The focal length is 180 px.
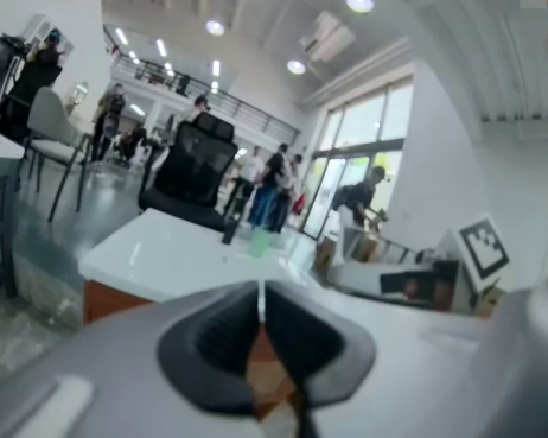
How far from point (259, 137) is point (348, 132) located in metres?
2.777

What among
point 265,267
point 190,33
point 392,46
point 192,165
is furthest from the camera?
point 190,33

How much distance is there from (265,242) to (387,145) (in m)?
3.785

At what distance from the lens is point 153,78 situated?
3.955 m

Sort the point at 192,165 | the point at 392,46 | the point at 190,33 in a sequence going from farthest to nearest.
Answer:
the point at 190,33 > the point at 392,46 > the point at 192,165

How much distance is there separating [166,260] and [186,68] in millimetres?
6893

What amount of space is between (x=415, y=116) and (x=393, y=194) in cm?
144.7

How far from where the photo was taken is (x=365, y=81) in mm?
3399

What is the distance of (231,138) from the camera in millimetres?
1289

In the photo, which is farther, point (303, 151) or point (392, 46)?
point (303, 151)

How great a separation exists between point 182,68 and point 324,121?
520.8 cm

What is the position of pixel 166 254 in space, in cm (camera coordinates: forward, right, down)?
(38.3, -25.1, 9.1)

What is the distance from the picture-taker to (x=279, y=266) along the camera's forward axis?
0.633m

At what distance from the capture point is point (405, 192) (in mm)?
2446

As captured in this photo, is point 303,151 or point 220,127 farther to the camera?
point 303,151

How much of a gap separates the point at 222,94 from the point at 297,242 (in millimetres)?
5159

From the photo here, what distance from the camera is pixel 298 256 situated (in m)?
2.937

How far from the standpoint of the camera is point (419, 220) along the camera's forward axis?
7.151ft

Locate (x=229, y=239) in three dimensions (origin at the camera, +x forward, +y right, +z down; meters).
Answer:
(0.619, -0.155, 0.073)

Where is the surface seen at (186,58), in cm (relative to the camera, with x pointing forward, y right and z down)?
(405.5, -281.9, -521.0)

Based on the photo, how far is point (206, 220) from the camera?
0.901 meters

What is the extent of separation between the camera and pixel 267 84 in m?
5.097

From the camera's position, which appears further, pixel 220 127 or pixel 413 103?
pixel 413 103
